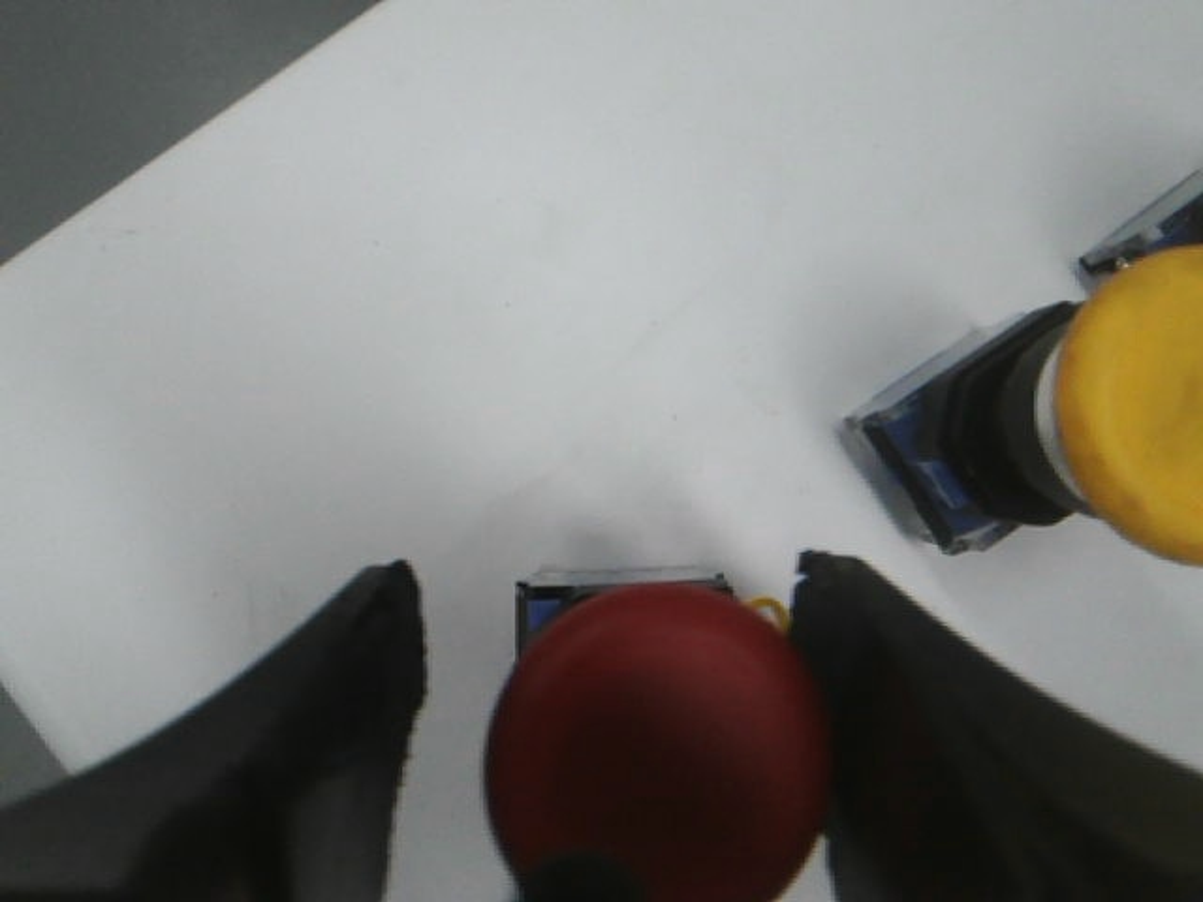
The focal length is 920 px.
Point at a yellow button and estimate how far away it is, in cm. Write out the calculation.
Location: (1130, 374)
Opposite edges: (1129, 269), (1129, 536)
Size in the image = 536 - 269 = 267 px
Actual size ≈ 3.2 cm
Distance = focal length * actual size / size in the image = 920 * 3.2 / 267 = 11.0 cm
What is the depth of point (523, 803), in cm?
9.8
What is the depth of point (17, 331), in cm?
17.1
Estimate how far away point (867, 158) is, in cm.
18.8
